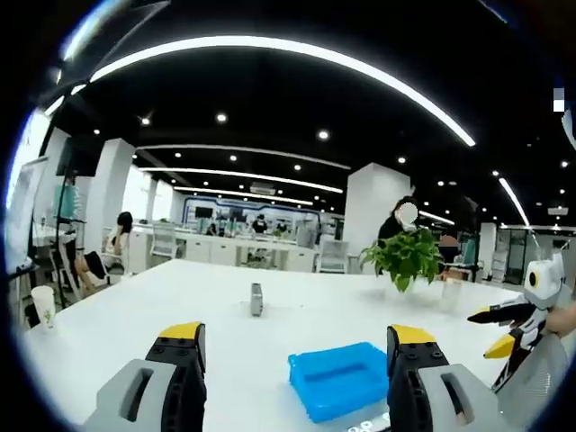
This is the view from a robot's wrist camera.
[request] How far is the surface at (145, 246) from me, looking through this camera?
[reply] 224.1 cm
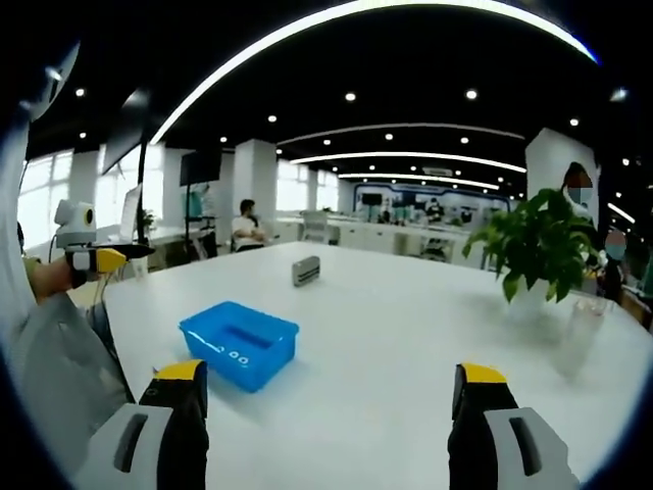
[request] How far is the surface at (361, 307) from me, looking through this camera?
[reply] 49.8 cm
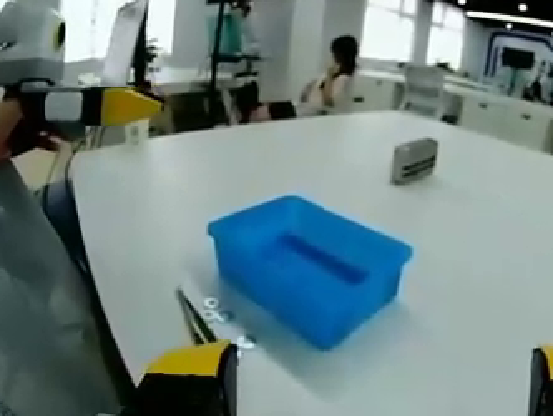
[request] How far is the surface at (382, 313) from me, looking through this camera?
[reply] 29.9 cm
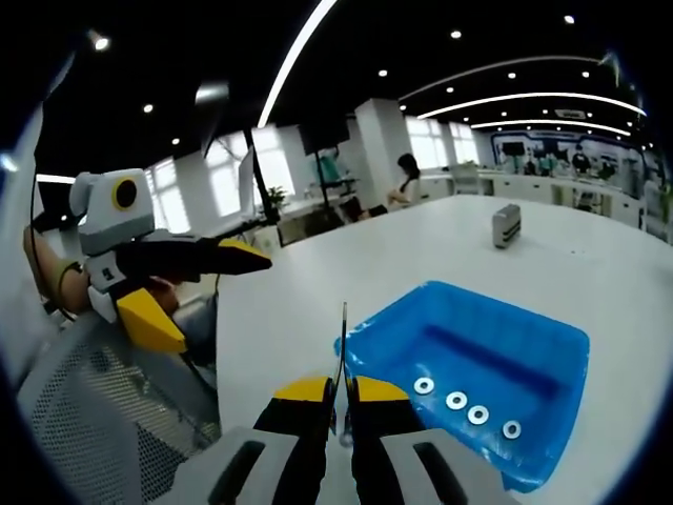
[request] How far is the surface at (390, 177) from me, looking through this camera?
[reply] 364.6 cm
